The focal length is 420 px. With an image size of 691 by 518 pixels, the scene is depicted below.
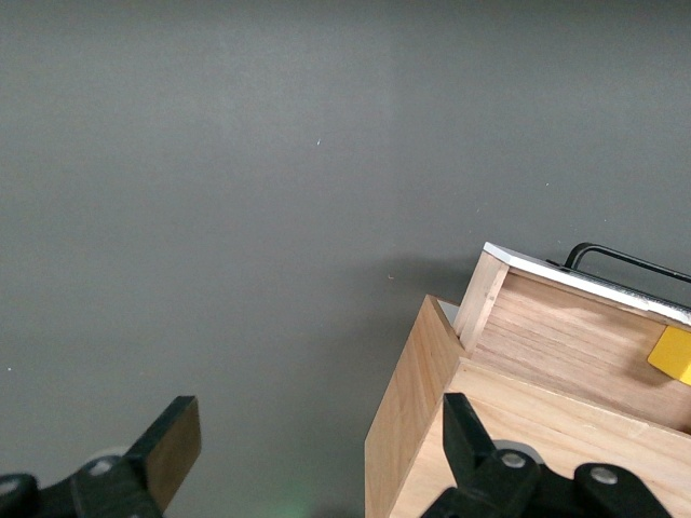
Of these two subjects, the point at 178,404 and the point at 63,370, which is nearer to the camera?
the point at 178,404

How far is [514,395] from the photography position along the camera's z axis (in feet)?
1.240

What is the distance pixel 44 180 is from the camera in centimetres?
56.0

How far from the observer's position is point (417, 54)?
50.8cm

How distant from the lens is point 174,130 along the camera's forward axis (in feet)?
1.768

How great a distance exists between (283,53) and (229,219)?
221mm

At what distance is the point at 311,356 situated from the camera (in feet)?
1.981

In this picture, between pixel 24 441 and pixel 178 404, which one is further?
pixel 24 441

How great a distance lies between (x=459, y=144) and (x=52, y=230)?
56.3cm

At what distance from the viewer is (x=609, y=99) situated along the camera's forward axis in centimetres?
51.1

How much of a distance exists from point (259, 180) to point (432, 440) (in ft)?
1.224

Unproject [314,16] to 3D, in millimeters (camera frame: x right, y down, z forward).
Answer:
(-41, -299, 503)

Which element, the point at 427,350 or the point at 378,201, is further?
the point at 378,201

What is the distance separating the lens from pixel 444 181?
54.1 cm

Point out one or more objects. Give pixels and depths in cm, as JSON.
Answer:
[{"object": "box", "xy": [410, 433], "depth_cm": 44.6}]

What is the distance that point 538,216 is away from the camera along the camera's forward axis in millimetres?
546

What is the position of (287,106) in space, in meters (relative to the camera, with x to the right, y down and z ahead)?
(-0.077, -0.199, 0.527)

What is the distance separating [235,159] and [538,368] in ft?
1.465
